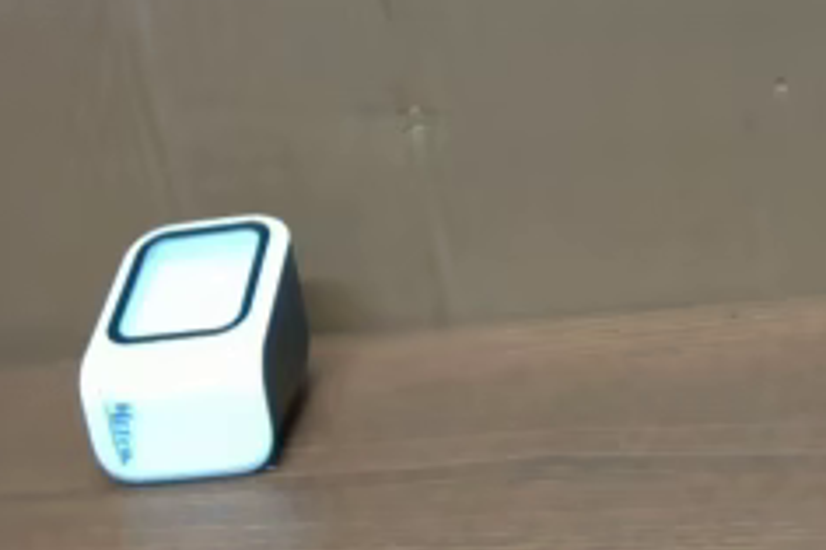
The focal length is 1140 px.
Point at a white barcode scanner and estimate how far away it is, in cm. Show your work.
Location: (194, 369)
Edge pixels: (81, 361), (307, 338)
Apparent span = sqrt((307 - 81)^2 + (361 - 338)^2) = 227 px
Real span ≈ 10.8 cm
Depth = focal length * real span / apparent span = 1140 * 10.8 / 227 = 54.2 cm
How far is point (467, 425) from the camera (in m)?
0.535
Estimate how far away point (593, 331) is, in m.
0.604
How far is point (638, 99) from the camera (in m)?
0.570
